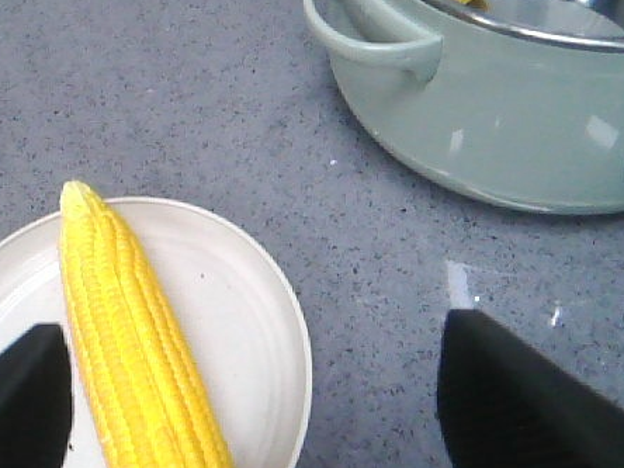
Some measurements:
| the cream plate approach depth from fingertips (millimetres) | 213 |
| the cream plate lateral offset from the gripper axis (millimetres; use signs: + is right) | -9 |
| the pot ahead of fingertips along the gripper's pointing direction (millimetres) | 181 |
| jaw alignment to the pot (millimetres; use signs: + is right and up) | +128, +0 |
